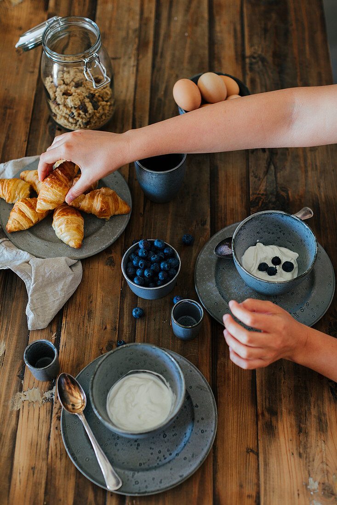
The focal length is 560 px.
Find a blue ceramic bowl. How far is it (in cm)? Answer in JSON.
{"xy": [130, 364], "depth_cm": 75.8}
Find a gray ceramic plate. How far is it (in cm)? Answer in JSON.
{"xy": [147, 451], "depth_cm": 73.6}
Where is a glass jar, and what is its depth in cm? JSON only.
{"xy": [75, 72], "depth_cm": 96.8}
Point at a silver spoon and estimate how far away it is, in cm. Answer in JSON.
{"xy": [77, 407], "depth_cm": 75.9}
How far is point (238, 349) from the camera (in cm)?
71.6
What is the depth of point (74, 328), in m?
0.851
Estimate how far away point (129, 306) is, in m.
0.869
